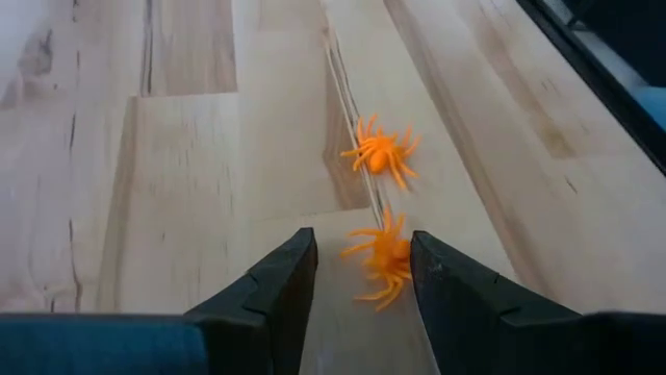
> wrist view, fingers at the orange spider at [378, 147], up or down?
Up.
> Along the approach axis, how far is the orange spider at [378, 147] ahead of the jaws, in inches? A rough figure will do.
2 in.
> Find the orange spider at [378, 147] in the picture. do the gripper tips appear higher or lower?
Lower.
